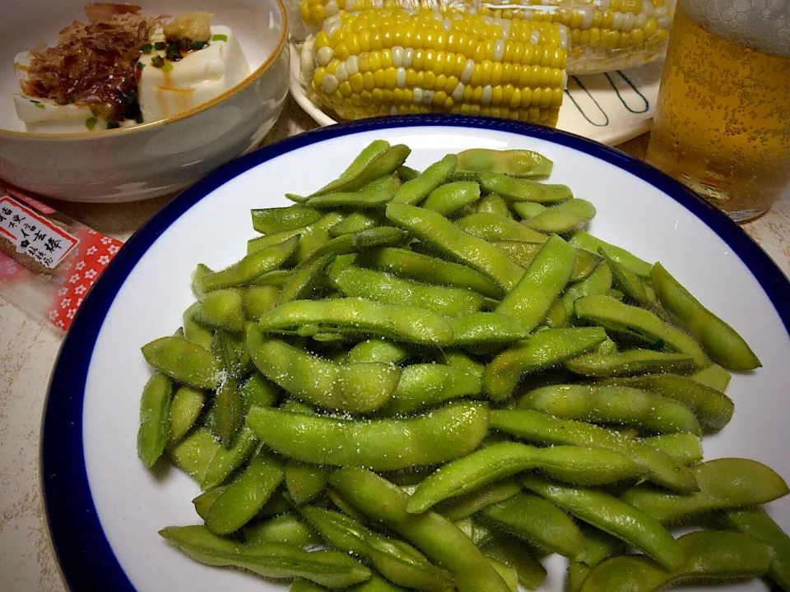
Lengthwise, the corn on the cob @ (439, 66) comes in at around 4.3 inches.
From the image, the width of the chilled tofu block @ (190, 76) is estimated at 1.9 inches.
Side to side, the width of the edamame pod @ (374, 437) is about 0.5 inches.
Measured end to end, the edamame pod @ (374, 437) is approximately 2.5 inches.
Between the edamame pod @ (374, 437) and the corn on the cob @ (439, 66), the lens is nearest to the edamame pod.
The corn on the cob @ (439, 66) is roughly 1.7 inches across.
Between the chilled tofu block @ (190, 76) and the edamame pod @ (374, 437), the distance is 7.5 inches.
